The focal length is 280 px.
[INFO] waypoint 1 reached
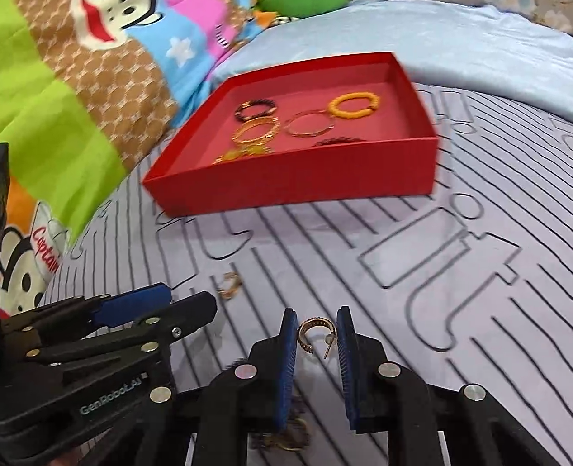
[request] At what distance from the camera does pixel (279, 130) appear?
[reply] approximately 30.7 centimetres
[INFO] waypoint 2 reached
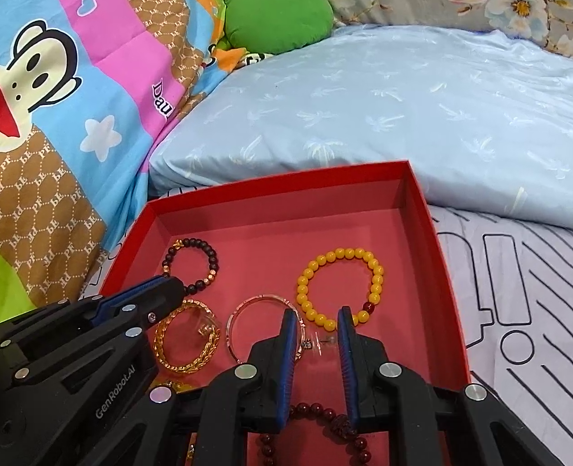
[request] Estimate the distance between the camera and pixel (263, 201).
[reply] approximately 23.5 centimetres
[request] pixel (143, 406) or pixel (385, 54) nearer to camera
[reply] pixel (143, 406)
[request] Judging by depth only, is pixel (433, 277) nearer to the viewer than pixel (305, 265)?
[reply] yes
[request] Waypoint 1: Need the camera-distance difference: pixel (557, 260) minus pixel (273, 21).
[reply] approximately -59.6 centimetres
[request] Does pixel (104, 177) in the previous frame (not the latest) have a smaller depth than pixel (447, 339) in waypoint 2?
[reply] no
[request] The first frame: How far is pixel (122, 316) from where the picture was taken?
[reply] approximately 15.2 centimetres
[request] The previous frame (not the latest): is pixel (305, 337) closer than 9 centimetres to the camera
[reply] no
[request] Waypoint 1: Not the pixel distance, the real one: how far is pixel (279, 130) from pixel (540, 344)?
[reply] approximately 31.3 centimetres
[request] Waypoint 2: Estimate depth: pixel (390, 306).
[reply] approximately 16.7 centimetres
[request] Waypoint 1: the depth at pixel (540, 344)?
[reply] approximately 9.9 centimetres
